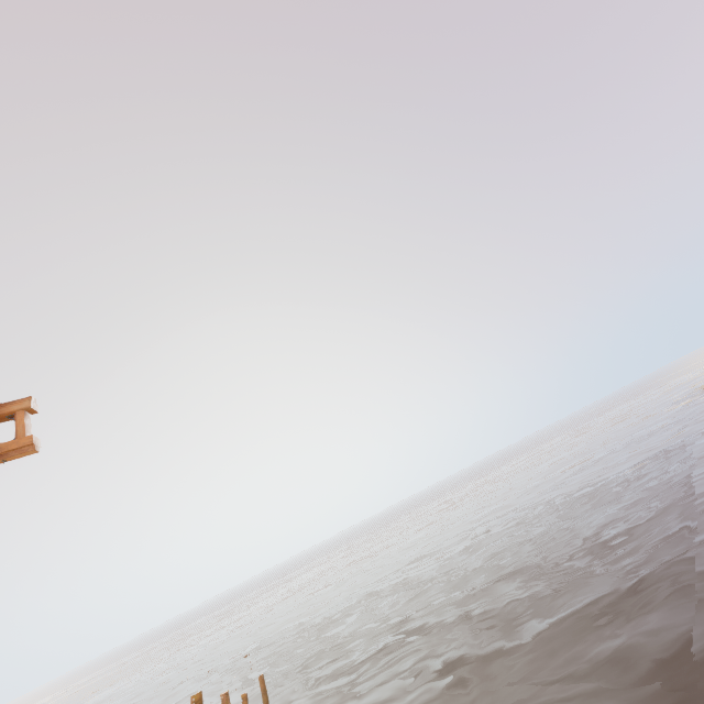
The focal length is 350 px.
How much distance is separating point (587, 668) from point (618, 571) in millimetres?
4751

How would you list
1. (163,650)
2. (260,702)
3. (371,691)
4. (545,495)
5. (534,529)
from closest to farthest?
1. (371,691)
2. (260,702)
3. (534,529)
4. (545,495)
5. (163,650)

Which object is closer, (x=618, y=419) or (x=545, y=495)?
(x=545, y=495)

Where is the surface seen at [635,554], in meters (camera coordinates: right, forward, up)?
(9.45, 11.74, -6.77)

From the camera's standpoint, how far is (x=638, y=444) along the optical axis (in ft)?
101

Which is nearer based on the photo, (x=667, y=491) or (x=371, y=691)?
(x=371, y=691)

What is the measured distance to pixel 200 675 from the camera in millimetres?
27938

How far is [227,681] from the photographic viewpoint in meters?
22.2

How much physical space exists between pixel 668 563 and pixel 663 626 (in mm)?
3244

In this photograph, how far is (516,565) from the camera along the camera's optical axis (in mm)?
16406

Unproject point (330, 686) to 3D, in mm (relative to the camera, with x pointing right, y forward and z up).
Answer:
(-830, 13625, -12965)

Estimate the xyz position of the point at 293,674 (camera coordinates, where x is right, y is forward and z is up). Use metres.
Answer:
(-2.87, 17.17, -15.75)

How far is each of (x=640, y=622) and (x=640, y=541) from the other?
5.29 meters

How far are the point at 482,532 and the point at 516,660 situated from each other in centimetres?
1988

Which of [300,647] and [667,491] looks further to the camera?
[300,647]

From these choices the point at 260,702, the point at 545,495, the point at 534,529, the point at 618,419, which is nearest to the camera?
the point at 260,702

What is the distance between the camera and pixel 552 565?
1429 centimetres

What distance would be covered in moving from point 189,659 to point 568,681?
48.3 meters

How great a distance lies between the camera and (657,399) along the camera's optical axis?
6506cm

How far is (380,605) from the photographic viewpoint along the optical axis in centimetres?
2162

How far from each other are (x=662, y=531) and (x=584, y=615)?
5.23 meters

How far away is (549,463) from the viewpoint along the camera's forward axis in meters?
51.2

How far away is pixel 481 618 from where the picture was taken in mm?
12852
